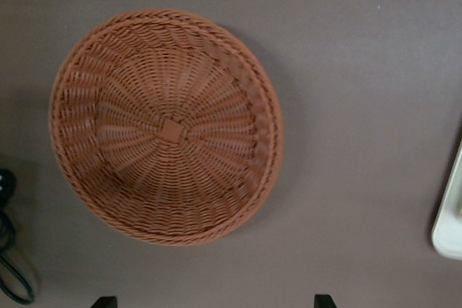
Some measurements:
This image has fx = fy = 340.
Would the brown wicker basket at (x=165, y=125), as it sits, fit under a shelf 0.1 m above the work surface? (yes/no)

Yes

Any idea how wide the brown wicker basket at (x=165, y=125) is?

0.288 m

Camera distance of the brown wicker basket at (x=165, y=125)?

0.456 m

